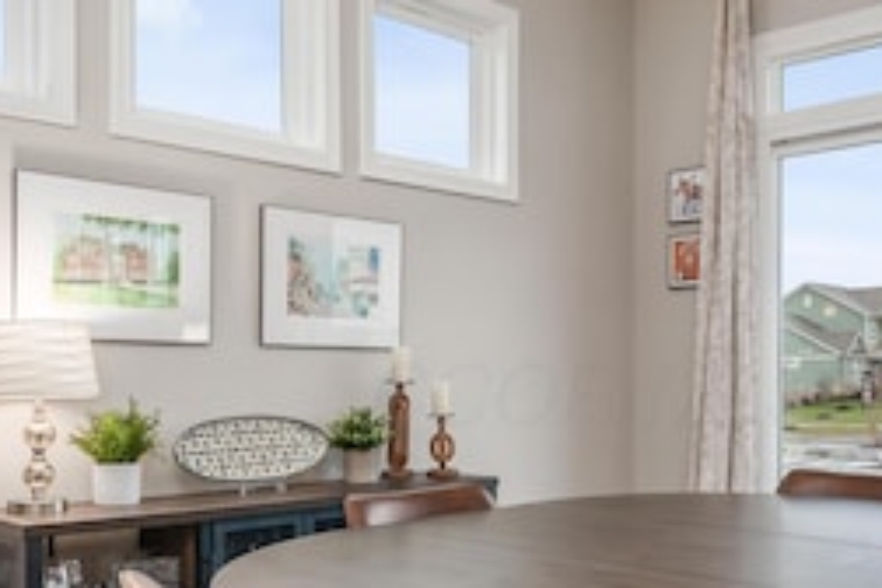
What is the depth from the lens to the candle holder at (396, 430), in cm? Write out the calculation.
Edge pixels: (399, 379), (398, 482)
True size across the view ≈ 33.6 cm
Size in the image = √((399 − 398)² + (482 − 379)²) = 103 px
Focal length ≈ 1040 px
Depth = focal length × true size / size in the image = 1040 × 33.6 / 103 = 339.3 cm
